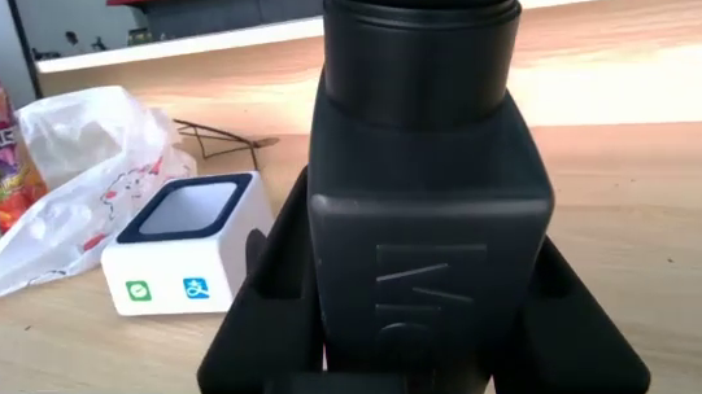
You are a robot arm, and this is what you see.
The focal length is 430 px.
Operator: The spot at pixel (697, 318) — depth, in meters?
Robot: The spot at pixel (697, 318) appears at a camera distance of 0.226m.
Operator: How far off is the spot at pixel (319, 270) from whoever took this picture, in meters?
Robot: From the viewpoint of this photo, the spot at pixel (319, 270) is 0.068m away.
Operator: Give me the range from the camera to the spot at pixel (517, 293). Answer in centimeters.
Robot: Relative to the camera, the spot at pixel (517, 293) sits at a depth of 7.0cm.
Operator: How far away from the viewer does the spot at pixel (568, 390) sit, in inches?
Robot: From where the picture was taken, the spot at pixel (568, 390) is about 2.5in away.
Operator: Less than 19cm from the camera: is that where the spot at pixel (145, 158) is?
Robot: nope
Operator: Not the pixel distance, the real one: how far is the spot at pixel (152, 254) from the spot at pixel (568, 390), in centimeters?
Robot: The distance of the spot at pixel (152, 254) from the spot at pixel (568, 390) is about 28.2cm.
